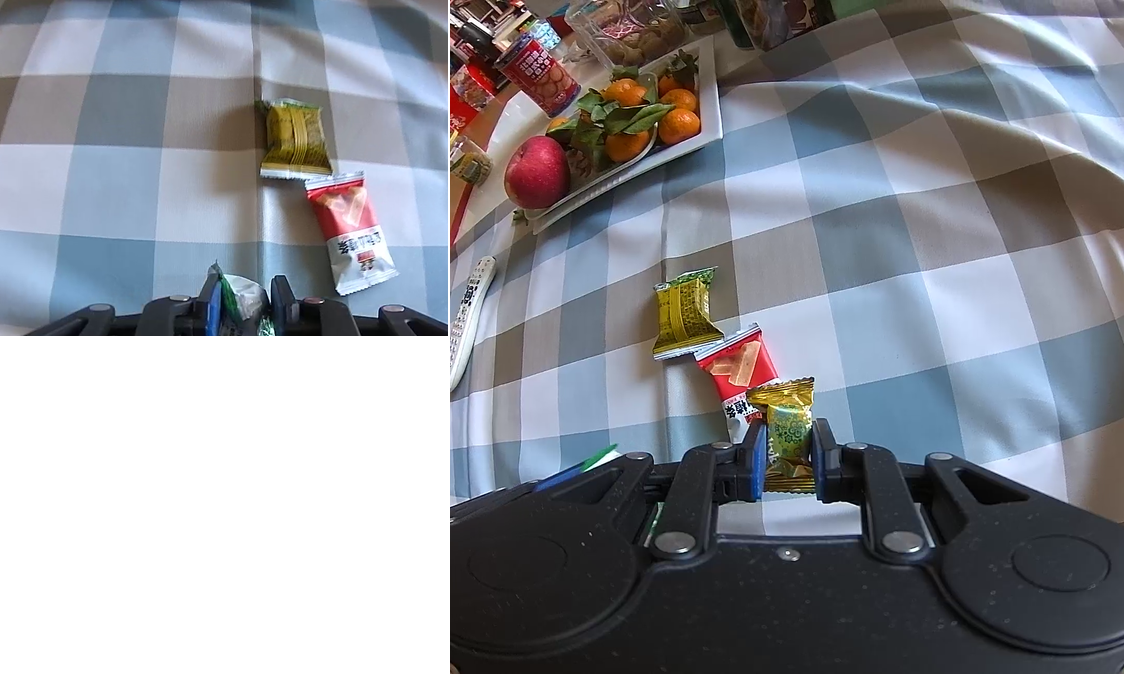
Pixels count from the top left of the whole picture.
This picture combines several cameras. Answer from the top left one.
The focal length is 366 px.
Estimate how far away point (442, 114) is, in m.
0.307
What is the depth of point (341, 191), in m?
0.248
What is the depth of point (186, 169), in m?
0.245
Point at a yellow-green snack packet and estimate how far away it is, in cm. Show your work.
Location: (294, 138)
Endpoints: (266, 134), (325, 139)
Apparent size = sqrt((325 - 266)^2 + (139 - 134)^2) = 59 px
Real size ≈ 4.0 cm
Distance = focal length * real size / apparent size = 366 * 4.0 / 59 = 24.8 cm
